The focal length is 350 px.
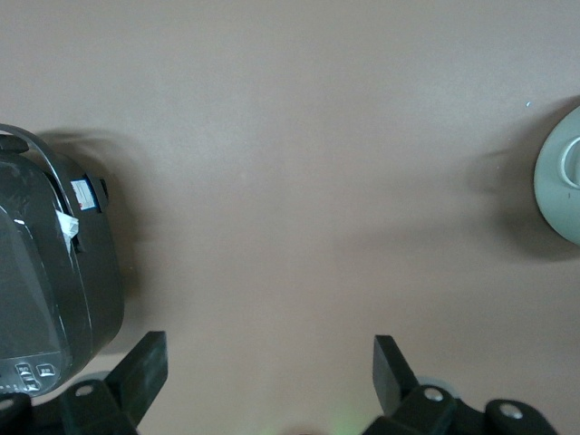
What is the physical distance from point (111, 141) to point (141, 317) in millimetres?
322

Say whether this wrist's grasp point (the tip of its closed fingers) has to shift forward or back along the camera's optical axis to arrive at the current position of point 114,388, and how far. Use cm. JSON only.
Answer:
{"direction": "back", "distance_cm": 5.0}

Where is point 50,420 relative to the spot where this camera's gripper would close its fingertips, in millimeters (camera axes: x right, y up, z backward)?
(-59, 5, 64)

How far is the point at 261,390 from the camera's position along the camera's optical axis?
0.67m

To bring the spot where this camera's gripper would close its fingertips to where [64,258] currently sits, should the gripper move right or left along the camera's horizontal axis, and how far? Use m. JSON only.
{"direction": "left", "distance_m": 0.291}

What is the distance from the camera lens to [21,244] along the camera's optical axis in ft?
1.41

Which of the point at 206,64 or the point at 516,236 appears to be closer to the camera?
the point at 206,64

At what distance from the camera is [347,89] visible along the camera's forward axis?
565 millimetres

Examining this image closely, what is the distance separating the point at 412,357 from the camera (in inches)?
25.60

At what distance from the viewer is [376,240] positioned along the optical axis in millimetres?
611

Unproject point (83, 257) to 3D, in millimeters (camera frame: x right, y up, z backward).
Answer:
(-294, -51, -490)

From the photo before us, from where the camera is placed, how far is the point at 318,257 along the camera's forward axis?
620 mm

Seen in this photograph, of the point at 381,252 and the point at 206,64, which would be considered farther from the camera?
the point at 381,252

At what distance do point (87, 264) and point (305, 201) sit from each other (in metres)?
0.34

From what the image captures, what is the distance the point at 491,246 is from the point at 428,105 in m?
0.27

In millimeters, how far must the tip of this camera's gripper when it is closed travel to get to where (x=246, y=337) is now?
519

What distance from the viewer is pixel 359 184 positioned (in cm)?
59.3

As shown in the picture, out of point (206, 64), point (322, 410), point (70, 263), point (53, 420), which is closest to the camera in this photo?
point (53, 420)

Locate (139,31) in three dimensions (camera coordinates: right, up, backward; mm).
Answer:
(-247, 305, -559)

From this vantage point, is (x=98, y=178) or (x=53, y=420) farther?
(x=98, y=178)

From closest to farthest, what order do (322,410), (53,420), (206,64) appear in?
1. (53,420)
2. (206,64)
3. (322,410)

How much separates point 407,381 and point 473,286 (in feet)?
1.91

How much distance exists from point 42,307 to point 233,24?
1.611 ft

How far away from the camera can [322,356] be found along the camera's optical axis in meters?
0.66

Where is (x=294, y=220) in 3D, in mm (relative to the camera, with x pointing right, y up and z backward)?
(4, 1, -609)

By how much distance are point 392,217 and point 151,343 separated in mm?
515

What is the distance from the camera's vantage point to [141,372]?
0.12m
